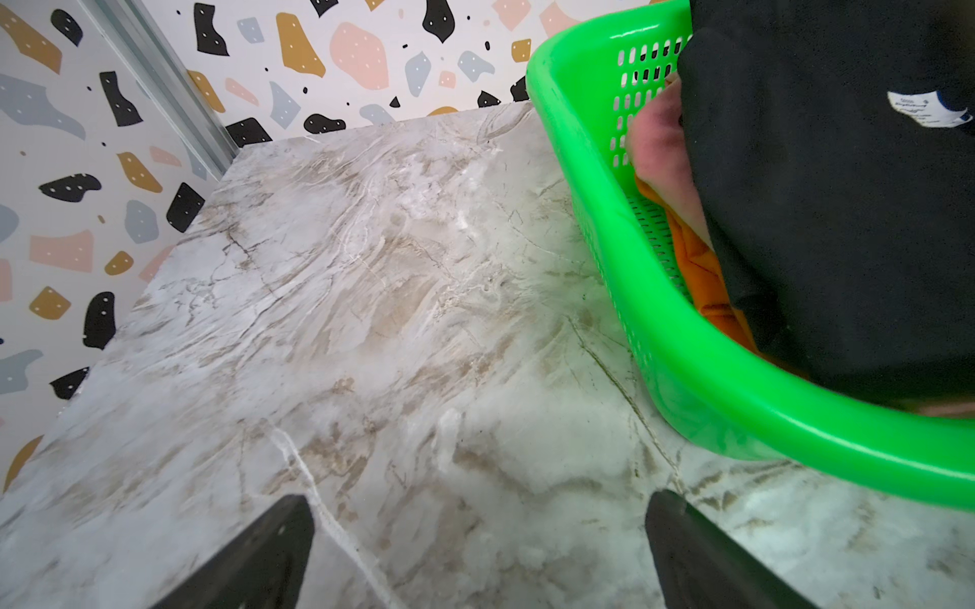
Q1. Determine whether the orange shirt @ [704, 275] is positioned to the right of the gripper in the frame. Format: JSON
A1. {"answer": true}

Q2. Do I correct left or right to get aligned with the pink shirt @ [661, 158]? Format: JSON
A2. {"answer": "right"}

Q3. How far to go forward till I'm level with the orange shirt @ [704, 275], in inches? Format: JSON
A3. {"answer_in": 4.3}

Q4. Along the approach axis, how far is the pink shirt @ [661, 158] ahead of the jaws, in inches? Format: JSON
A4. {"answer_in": 6.0}

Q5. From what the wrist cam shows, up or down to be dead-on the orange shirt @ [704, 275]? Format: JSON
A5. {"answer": "up"}

